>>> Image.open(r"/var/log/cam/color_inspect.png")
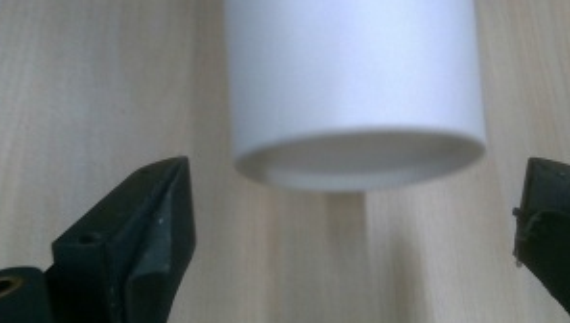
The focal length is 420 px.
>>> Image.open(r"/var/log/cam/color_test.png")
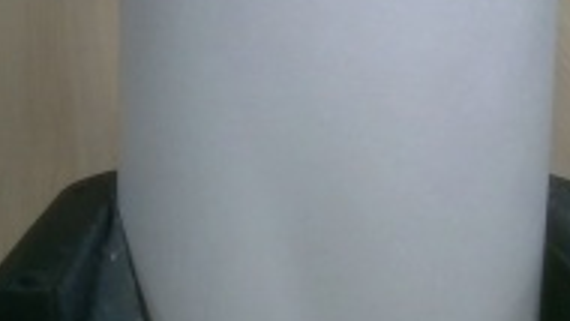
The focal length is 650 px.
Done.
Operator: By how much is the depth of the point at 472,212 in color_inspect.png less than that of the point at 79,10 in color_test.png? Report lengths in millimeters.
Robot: 68
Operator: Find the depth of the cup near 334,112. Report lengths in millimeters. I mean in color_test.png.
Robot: 65
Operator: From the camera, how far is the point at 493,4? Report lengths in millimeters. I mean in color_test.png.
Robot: 67
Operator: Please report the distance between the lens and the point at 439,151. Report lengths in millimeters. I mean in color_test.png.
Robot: 66
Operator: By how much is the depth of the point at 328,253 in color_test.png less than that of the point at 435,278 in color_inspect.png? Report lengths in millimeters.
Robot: 72
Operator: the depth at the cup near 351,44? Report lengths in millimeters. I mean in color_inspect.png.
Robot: 74
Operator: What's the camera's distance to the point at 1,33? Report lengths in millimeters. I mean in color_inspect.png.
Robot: 163
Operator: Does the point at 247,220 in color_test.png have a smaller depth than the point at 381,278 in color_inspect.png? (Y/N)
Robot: Y
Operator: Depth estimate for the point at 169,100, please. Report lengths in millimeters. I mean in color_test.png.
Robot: 69
